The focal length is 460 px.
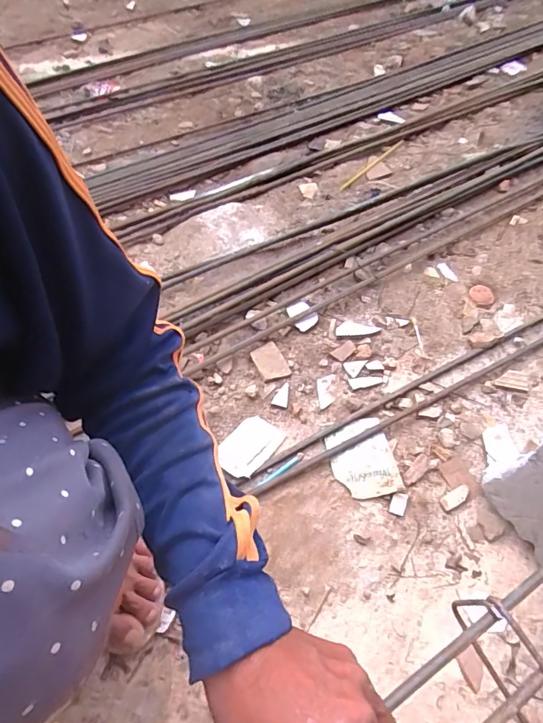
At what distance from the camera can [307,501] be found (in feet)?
1.903

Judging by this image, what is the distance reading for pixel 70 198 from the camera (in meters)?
0.221

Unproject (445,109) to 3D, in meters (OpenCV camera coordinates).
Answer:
(0.419, -0.606, 1.106)

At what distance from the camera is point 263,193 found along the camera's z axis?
34.64 inches

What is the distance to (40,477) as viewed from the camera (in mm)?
192

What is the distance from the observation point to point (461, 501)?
0.594 meters

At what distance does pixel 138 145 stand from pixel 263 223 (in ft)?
1.165

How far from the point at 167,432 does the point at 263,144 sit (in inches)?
32.63

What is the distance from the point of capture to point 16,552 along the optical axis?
0.518ft

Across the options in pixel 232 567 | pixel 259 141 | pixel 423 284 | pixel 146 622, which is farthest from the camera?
pixel 259 141

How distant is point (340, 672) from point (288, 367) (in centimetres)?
45.5

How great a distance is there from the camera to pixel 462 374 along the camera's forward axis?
0.692 metres

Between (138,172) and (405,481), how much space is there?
0.792 metres

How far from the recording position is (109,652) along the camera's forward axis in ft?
1.545

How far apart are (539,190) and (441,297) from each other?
417 millimetres

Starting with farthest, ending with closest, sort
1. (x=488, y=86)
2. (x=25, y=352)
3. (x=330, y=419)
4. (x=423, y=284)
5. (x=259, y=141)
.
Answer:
(x=488, y=86) → (x=259, y=141) → (x=423, y=284) → (x=330, y=419) → (x=25, y=352)

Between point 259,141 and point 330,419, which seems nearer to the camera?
point 330,419

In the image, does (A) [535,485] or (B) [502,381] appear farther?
(B) [502,381]

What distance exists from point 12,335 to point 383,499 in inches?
19.37

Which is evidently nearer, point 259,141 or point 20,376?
point 20,376

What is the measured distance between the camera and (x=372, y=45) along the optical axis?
1.335 meters

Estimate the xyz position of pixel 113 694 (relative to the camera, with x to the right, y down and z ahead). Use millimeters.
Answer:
(-161, 339, 467)

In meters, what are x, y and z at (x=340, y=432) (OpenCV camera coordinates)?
(0.095, 0.098, 0.632)
